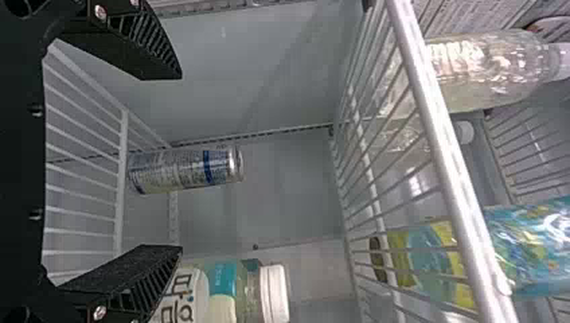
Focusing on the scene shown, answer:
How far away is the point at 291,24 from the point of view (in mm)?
274

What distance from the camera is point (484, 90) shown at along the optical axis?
218mm

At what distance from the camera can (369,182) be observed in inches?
12.40

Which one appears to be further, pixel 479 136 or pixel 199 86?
pixel 479 136

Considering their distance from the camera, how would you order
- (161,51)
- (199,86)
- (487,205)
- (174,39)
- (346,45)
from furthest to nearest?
(487,205) > (199,86) > (346,45) > (174,39) > (161,51)

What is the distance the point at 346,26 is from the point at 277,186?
0.294m

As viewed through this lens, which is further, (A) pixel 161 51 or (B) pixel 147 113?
(B) pixel 147 113

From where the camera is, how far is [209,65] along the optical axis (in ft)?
1.033

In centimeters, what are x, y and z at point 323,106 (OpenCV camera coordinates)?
(5.1, -8.0, 44.2)

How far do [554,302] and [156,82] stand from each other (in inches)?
24.77

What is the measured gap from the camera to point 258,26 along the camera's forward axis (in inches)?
10.63

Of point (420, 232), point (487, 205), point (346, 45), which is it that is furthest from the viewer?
point (487, 205)

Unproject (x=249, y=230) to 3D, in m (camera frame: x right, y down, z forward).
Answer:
(-0.067, 0.118, 0.489)

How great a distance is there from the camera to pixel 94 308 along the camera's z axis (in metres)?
0.102

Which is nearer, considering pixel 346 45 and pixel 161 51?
pixel 161 51

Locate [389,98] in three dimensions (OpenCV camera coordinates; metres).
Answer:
(0.081, -0.050, 0.236)

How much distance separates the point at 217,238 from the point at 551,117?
1.741 feet

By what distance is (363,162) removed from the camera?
1.068 feet

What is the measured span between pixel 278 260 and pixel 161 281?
0.333m

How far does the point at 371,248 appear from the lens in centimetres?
33.9

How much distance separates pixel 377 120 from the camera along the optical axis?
27.1cm

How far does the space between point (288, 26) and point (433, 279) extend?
244 millimetres

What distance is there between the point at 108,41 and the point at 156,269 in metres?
0.108
